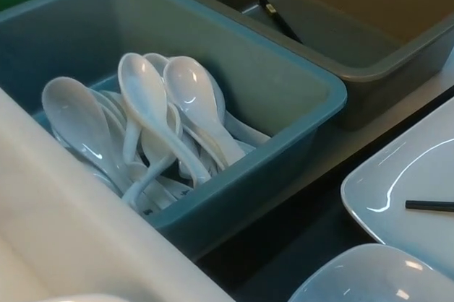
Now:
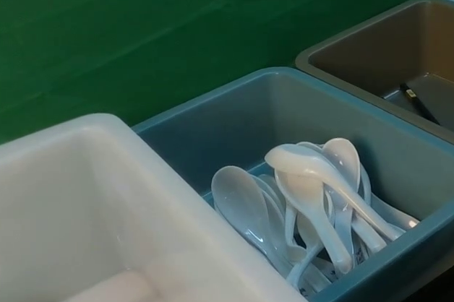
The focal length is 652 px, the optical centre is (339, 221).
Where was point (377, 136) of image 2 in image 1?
[229, 50]
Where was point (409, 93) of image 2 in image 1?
[269, 8]
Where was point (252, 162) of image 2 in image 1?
[96, 78]
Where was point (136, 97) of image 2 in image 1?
out of view
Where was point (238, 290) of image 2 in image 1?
[64, 208]
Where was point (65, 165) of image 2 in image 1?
out of view
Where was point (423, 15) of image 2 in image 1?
out of view
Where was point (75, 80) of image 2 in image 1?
out of view
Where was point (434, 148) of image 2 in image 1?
[287, 63]
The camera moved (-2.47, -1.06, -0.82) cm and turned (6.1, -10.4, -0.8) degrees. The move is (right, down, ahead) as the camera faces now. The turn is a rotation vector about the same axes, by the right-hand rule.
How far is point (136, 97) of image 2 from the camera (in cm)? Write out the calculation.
Match in image 1: out of view, so can't triangulate
Depth ~ 63.8 cm
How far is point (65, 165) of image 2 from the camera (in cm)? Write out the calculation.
Match in image 1: out of view, so can't triangulate
Depth ~ 53.3 cm
